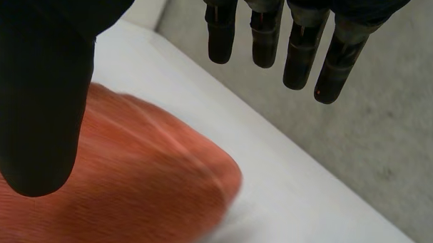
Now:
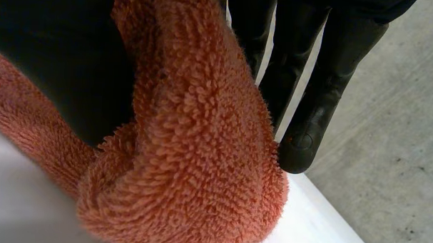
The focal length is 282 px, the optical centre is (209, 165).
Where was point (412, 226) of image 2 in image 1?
[389, 168]
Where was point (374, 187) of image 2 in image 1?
[351, 139]
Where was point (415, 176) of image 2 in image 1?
[385, 122]
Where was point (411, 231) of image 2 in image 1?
[389, 172]
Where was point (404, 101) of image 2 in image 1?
[366, 55]
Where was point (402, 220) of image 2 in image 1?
[380, 164]
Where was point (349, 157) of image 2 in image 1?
[326, 116]
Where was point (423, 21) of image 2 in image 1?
out of view
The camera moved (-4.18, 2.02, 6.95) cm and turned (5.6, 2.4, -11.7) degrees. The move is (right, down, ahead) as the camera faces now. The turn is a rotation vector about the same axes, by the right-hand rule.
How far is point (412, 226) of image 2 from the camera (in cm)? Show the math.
Same point in image 1: (389, 168)
Lens distortion: small
Without the rotation = (389, 168) rotated by (-5.6, -2.4, 11.7) degrees = (368, 230)
Parallax in x = 368 - 412 = -44 px
Pixels from centre = 368 - 209 = 159 px
Depth = (focal length * move right - pixels from centre * move ahead) / parallax = (282 * (-4.18) - 159 * 6.95) / (-44) = (-1178.76 - 1105.05) / (-44) = -2283.81 / (-44) = 51.9 cm
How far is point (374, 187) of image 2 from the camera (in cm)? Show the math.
Same point in image 1: (351, 139)
Lens distortion: small
Without the rotation = (351, 139) rotated by (-5.6, -2.4, 11.7) degrees = (336, 194)
Parallax in x = 336 - 374 = -38 px
Pixels from centre = 336 - 209 = 127 px
Depth = (focal length * move right - pixels from centre * move ahead) / parallax = (282 * (-4.18) - 127 * 6.95) / (-38) = (-1178.76 - 882.65) / (-38) = -2061.41 / (-38) = 54.2 cm
